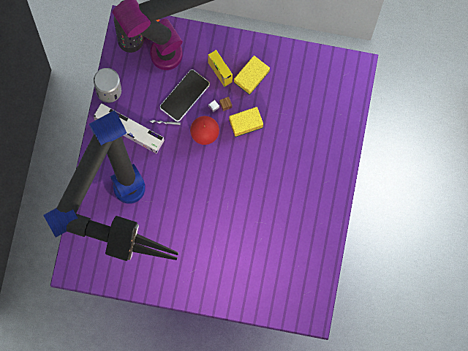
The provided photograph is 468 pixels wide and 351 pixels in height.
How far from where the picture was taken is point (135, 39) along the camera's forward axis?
425.8 cm

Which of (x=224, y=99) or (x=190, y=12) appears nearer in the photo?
(x=224, y=99)

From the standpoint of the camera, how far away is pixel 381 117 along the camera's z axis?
5198 mm

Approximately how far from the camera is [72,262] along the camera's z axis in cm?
420.8

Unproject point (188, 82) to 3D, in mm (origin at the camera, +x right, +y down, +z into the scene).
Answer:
(-133, -270, 4327)

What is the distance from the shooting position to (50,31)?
5.253m

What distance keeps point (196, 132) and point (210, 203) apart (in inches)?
8.18

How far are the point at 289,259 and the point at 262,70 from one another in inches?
22.00

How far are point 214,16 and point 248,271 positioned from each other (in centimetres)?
136.0

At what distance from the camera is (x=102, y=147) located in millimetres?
3829

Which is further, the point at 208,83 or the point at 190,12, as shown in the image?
the point at 190,12

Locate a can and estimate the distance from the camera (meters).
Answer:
[107,85], 4.216 meters

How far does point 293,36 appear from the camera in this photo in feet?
17.264

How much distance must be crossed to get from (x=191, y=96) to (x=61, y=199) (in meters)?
0.631

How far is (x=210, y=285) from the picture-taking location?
13.775ft

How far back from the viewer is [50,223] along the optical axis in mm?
3850

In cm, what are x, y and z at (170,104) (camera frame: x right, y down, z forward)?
(-18.6, -20.7, 431.1)

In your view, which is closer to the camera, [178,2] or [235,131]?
[178,2]
